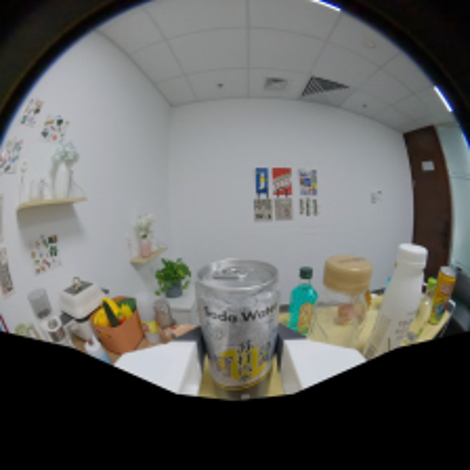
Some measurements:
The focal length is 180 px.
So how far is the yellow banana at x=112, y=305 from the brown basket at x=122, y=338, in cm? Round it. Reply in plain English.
My estimate is 13 cm.
